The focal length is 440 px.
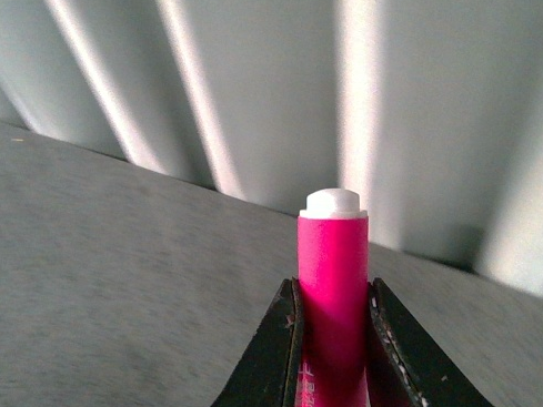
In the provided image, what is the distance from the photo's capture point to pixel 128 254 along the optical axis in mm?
431

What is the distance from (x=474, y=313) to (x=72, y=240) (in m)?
0.378

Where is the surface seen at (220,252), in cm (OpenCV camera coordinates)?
(-4.9, 4.7, 42.9)

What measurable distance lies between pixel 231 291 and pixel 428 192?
0.187m

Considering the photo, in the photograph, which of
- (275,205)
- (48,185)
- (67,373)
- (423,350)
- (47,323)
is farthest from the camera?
(48,185)

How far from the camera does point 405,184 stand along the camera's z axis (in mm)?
352

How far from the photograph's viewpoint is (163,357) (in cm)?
34.7

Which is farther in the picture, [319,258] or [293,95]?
[293,95]

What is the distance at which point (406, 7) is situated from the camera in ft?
0.834

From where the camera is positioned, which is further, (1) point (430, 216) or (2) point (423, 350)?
(1) point (430, 216)

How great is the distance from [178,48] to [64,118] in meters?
0.284

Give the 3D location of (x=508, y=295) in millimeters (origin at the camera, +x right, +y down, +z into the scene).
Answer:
(196, 76, 360)

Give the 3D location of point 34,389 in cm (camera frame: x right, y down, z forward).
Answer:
(-17.6, 13.9, 33.4)

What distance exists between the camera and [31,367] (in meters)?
0.347

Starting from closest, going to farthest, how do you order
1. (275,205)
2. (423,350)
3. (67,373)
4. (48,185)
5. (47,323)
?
(423,350)
(67,373)
(47,323)
(275,205)
(48,185)

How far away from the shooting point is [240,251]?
429mm

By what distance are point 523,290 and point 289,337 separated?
1.135 ft

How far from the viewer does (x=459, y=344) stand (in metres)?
0.335

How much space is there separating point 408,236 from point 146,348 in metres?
0.241

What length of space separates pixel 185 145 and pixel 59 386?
0.273 m

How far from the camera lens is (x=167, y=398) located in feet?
1.056

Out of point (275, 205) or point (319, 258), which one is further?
point (275, 205)

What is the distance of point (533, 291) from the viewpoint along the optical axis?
348mm
